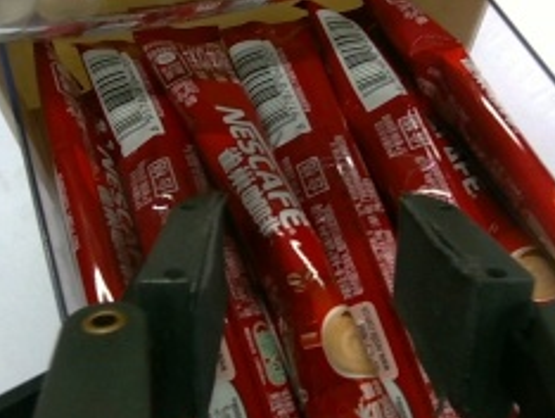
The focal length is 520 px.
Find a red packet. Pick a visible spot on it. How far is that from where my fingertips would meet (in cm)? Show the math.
Where the fingertips would meet: at (314, 231), depth: about 11.4 cm
Red packet: at (447, 74), depth: about 13.2 cm
Ahead = object depth - fingertip depth = 13.2 - 11.4 = 1.8 cm
Right of the fingertips: about 3.6 cm
Down from the fingertips: about -3.9 cm
Total distance = sqrt(ahead^2 + right^2 + down^2) = sqrt(1.8^2 + 3.6^2 + (-3.9)^2) = 5.6 cm
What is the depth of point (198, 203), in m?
0.09
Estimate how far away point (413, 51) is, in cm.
13.7
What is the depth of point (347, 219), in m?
0.12
